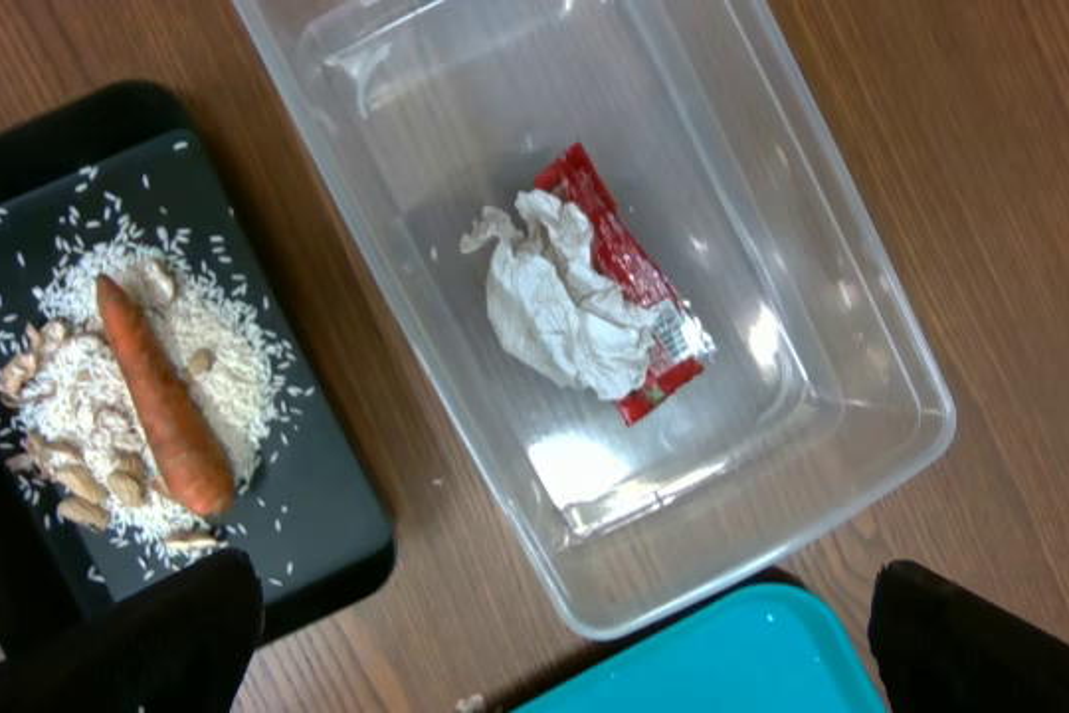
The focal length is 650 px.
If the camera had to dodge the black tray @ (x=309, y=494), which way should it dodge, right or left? right
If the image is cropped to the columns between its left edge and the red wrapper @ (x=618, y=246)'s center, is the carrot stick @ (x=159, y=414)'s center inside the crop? yes
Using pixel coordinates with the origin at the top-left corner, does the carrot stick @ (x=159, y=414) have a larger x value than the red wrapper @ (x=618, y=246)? no
